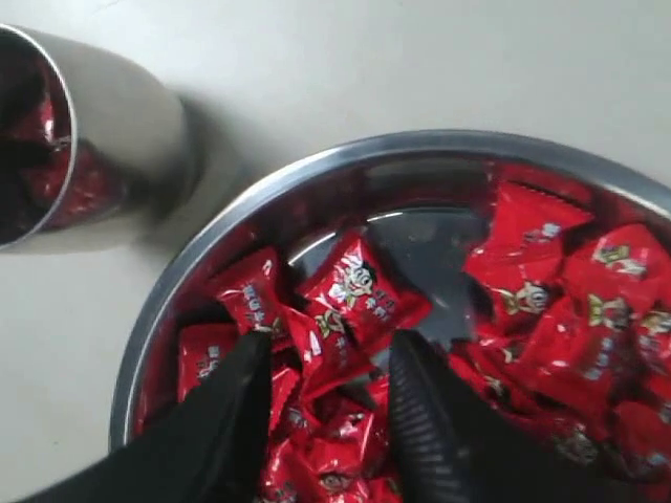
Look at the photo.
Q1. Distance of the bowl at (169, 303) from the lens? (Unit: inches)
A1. 7.0 in

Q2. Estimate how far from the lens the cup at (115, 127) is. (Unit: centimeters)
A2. 15.5 cm

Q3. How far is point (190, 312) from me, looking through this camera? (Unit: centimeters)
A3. 18.7 cm

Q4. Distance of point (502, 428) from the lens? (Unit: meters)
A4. 0.078 m

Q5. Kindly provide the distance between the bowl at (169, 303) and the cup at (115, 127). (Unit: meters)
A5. 0.061 m

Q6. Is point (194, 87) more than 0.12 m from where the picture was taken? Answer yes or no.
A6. yes

